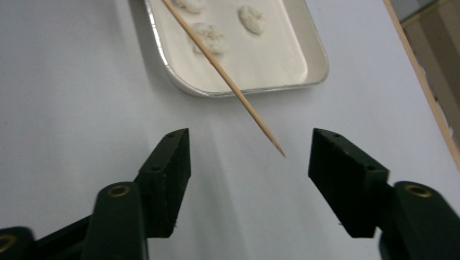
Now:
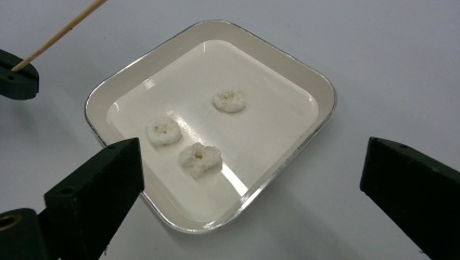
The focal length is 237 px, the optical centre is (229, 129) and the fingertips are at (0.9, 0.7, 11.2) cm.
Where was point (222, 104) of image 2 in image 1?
[247, 17]
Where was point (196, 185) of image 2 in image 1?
[193, 58]
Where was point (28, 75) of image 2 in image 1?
out of view
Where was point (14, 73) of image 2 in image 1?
out of view
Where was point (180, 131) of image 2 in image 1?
[202, 8]
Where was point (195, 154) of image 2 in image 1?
[209, 33]
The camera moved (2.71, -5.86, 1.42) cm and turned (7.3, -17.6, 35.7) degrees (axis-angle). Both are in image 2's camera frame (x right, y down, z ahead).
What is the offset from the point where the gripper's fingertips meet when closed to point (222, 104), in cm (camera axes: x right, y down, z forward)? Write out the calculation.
Same point in image 1: (247, 17)
Lens distortion: small
Corrected for the turn = (247, 17) rotated by (-7.3, 17.6, -35.7) degrees = (256, 37)
Disparity in y = 37 - 104 = -67 px
Pixels from centre = 37 - 129 = -92 px
Depth = (focal length * move down - pixels from centre * move ahead) / disparity = (237 * (-5.86) - (-92) * 1.42) / (-67) = (-1388.82 - (-130.64)) / (-67) = -1258.18 / (-67) = 18.8 cm
Right of the camera = (x - centre x) * depth / focal length = (222 - 229) * 18.8 / 237 = -0.6 cm
Down from the camera = (y - centre y) * depth / focal length = (104 - 129) * 18.8 / 237 = -2.0 cm
From the fingertips = (right, down, depth) - fingertips = (-0.6, -2.0, 18.8) - (0.9, 0.7, 11.2) = (-1.5, -2.7, 7.6) cm
Is that point where the fingertips would close? no
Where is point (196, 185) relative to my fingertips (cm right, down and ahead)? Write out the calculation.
Same point in image 1: (193, 58)
Lens distortion: small
Corrected for the turn = (193, 58) rotated by (-7.3, 17.6, -35.7) degrees = (238, 100)
Disparity in y = 100 - 185 = -85 px
Pixels from centre = 100 - 129 = -29 px
Depth = (focal length * move down - pixels from centre * move ahead) / disparity = (237 * (-5.86) - (-29) * 1.42) / (-85) = (-1388.82 - (-41.18)) / (-85) = -1347.64 / (-85) = 15.9 cm
Right of the camera = (x - centre x) * depth / focal length = (196 - 229) * 15.9 / 237 = -2.2 cm
Down from the camera = (y - centre y) * depth / focal length = (185 - 129) * 15.9 / 237 = 3.8 cm
From the fingertips = (right, down, depth) - fingertips = (-2.2, 3.8, 15.9) - (0.9, 0.7, 11.2) = (-3.1, 3.1, 4.7) cm
Is that point where the fingertips would close? no
